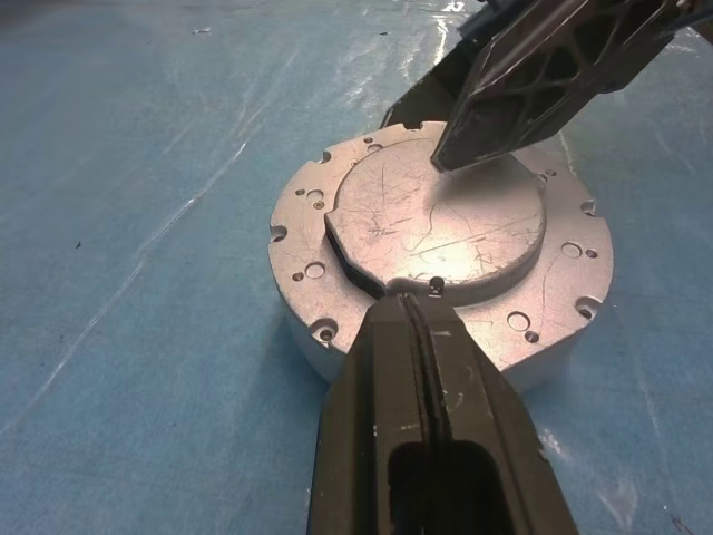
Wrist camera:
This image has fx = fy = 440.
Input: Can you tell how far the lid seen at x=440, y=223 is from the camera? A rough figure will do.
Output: 0.11 m
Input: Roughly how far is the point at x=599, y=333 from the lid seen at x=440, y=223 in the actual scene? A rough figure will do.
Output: 0.08 m
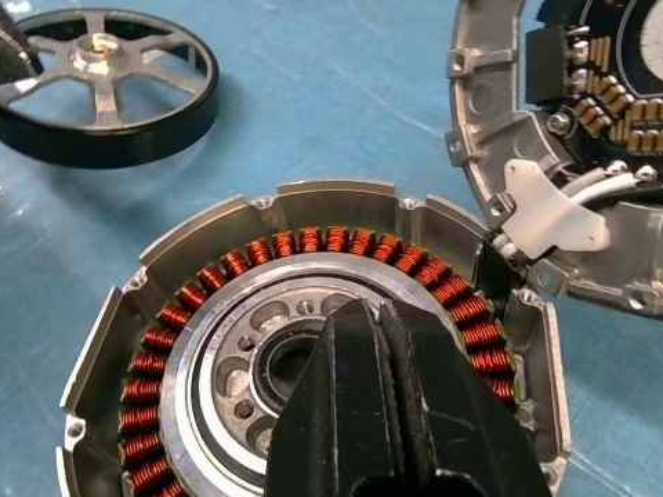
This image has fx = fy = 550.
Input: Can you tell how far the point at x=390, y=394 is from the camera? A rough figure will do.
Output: 0.07 m
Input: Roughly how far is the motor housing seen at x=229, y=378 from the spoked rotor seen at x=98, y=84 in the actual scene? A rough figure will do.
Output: 0.13 m
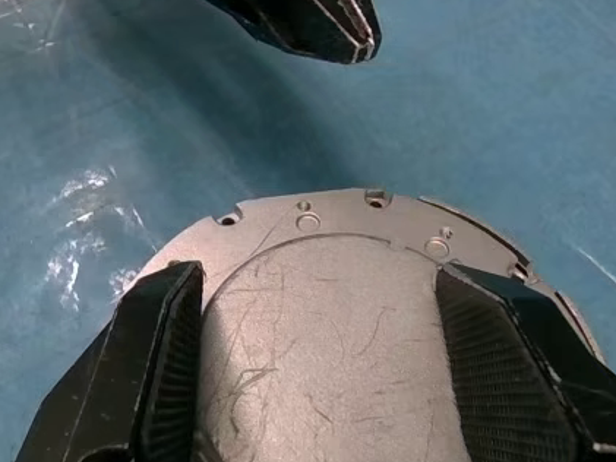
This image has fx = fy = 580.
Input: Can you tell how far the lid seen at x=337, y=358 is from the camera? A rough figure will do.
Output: 0.10 m
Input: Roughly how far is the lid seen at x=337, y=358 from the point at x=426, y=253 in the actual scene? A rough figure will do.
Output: 0.03 m
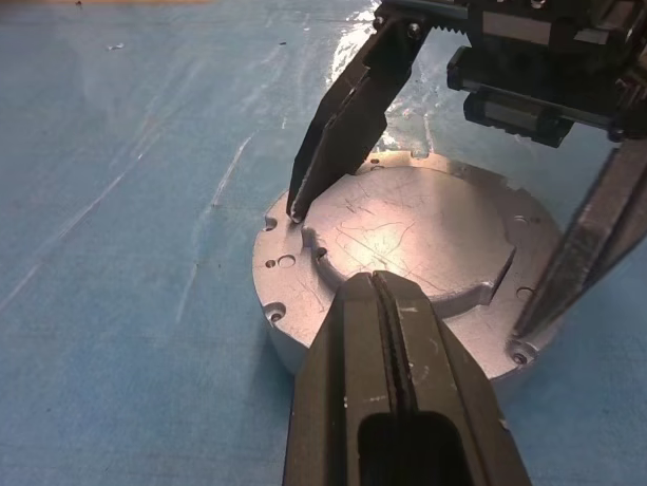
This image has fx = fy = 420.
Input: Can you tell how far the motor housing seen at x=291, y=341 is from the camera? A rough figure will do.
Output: 0.11 m
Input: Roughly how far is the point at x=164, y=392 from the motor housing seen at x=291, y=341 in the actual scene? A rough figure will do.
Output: 0.06 m
